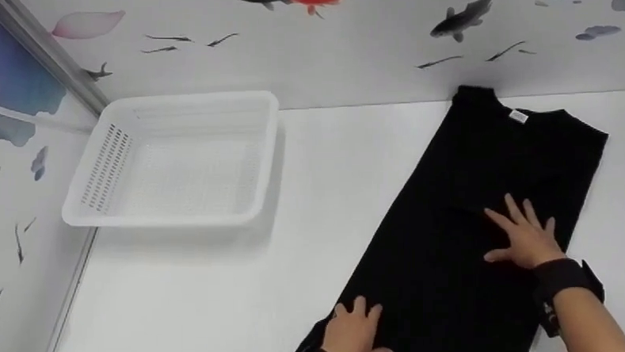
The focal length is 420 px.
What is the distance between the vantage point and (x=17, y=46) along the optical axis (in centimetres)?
74.6

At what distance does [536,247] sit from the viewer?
21.90 inches

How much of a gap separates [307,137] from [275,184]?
11.8 centimetres

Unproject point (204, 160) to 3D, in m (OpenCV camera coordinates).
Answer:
(-0.205, -0.030, 0.823)

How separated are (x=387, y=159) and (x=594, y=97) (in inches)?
16.26

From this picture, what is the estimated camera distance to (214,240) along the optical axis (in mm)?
771

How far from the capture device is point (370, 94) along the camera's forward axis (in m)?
0.817

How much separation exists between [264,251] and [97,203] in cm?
31.7

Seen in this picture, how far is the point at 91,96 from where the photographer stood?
2.859 feet

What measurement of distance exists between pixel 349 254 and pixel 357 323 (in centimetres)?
14.6

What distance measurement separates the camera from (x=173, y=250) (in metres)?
0.774

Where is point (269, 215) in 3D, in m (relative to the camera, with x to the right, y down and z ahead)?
(-0.077, 0.071, 0.770)

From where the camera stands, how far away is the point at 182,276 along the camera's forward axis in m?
0.738

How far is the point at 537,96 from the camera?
786 millimetres

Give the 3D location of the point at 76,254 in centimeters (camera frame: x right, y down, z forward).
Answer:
(-45.7, 15.2, 85.1)

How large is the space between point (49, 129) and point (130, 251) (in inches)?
10.47

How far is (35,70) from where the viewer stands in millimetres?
776
